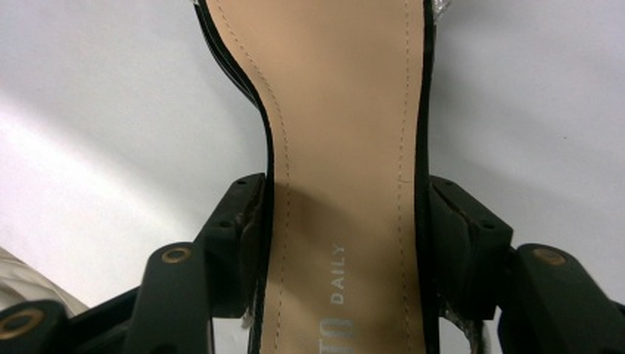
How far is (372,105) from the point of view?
0.284ft

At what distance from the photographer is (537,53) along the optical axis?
0.125m

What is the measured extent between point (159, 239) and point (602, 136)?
196 mm

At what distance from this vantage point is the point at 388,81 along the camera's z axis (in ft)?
0.285

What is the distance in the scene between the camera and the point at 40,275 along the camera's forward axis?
0.549 feet

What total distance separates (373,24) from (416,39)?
1.2 centimetres

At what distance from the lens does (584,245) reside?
128mm

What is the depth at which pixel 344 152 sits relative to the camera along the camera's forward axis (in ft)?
0.283

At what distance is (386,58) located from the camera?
3.43 inches

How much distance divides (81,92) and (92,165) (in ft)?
0.123

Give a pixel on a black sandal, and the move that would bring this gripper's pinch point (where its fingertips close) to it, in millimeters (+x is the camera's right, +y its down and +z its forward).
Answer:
[342, 111], offset (0, -26, -25)

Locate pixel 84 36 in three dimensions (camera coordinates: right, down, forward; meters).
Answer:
(-0.113, -0.071, 0.158)

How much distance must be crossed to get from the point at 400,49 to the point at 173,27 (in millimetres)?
115

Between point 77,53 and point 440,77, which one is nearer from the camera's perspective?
point 440,77

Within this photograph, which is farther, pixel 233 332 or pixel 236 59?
pixel 233 332

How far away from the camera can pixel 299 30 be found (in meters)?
0.089

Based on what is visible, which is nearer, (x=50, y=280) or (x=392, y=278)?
(x=392, y=278)

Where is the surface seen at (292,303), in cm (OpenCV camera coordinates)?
(-0.5, 3.2, 8.1)
